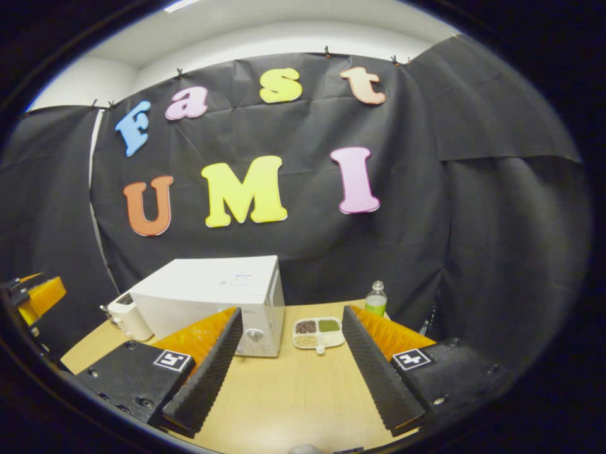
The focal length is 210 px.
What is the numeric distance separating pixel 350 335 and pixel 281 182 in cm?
76.0

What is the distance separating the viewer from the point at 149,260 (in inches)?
32.39

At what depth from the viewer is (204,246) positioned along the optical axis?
83.5cm

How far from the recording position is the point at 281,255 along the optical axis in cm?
85.7

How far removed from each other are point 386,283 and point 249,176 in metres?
0.832

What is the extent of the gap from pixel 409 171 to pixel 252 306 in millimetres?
850

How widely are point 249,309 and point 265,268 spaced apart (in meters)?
0.198

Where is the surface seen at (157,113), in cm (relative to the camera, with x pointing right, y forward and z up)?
(-74.1, 68.8, 69.2)

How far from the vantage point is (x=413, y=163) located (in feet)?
2.545

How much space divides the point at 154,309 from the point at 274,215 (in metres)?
0.613

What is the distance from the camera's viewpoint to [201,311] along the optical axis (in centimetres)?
40.1

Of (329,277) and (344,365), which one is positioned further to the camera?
(329,277)

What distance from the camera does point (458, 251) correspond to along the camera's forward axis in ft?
2.396

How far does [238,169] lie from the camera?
79.6 centimetres

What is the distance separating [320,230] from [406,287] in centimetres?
55.8

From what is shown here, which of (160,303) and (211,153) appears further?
(211,153)

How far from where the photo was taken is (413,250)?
84.1 cm

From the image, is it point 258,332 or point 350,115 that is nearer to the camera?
point 258,332

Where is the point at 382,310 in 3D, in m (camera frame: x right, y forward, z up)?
(0.229, 0.497, -0.264)

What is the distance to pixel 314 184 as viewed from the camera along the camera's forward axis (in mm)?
811

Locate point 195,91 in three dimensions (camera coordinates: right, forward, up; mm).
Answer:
(-517, 687, 787)
